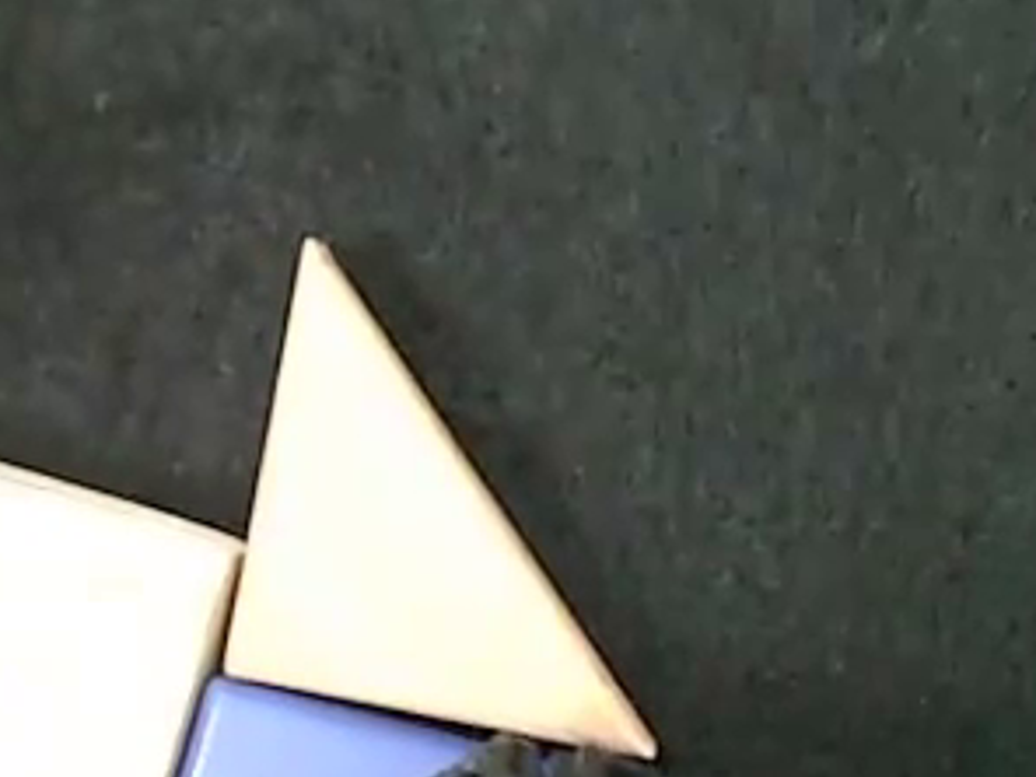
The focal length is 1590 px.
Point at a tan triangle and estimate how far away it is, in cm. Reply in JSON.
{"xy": [397, 593], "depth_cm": 12.7}
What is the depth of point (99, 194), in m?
0.131
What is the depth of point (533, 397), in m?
0.132
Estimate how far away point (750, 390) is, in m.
0.132
